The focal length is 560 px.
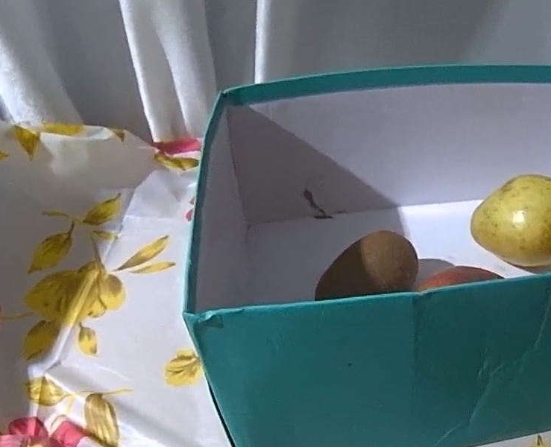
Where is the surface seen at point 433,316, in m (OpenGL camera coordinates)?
(0.053, -0.031, -0.180)

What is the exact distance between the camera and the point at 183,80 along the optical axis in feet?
1.562

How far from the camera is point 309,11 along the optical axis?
448 millimetres

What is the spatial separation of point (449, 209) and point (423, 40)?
0.601ft

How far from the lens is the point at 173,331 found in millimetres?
333

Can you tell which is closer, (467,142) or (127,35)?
(467,142)

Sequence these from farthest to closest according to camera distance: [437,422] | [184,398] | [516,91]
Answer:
1. [516,91]
2. [184,398]
3. [437,422]

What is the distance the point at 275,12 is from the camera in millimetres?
439

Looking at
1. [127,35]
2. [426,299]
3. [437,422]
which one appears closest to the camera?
[426,299]

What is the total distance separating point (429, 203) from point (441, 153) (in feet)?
0.133

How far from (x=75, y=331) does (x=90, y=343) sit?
0.70 inches

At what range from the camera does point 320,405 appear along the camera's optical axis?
0.208m

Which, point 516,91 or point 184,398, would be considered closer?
point 184,398

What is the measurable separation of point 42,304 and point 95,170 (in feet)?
0.398

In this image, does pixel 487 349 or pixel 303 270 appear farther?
pixel 303 270

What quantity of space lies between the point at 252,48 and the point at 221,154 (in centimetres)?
18.5

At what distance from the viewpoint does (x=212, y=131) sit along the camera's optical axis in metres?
0.309

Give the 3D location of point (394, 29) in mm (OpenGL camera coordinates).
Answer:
(98, 177, -473)

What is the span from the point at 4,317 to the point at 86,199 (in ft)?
0.393

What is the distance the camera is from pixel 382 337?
185mm

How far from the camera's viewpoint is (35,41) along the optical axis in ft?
1.522

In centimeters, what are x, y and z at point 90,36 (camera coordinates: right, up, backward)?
(-17.8, 17.9, -48.8)

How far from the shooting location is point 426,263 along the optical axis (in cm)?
34.5
